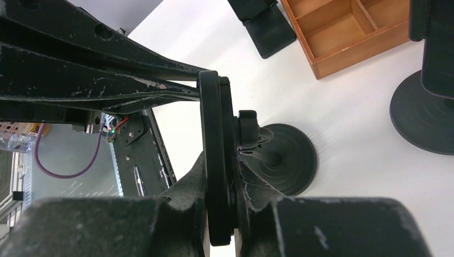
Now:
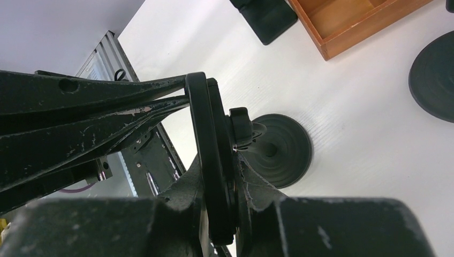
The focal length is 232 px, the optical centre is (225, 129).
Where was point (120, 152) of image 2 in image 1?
[111, 144]
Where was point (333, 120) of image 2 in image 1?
[317, 136]
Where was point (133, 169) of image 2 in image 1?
[121, 162]
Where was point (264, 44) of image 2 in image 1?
[263, 57]
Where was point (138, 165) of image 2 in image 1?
[127, 158]
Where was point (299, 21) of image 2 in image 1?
[297, 41]
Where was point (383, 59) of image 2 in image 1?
[369, 84]
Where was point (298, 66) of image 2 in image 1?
[291, 82]
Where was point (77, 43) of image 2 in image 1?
hidden
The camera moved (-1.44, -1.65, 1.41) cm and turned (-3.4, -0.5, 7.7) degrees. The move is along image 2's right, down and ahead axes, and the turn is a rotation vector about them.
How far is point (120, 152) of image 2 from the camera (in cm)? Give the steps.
In image 1: (111, 144)
Lens distortion: small
Without the rotation = (111, 144) rotated by (3.4, 0.5, -7.7) degrees = (116, 145)
Disparity in y = 145 - 152 = -7 px, too small to triangulate
Depth by eye ≈ 55.2 cm
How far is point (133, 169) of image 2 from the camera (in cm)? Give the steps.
In image 1: (121, 162)
Lens distortion: small
Without the rotation = (121, 162) rotated by (3.4, 0.5, -7.7) degrees = (129, 161)
Disparity in y = 161 - 169 = -8 px, too small to triangulate
Depth by eye ≈ 51.4 cm
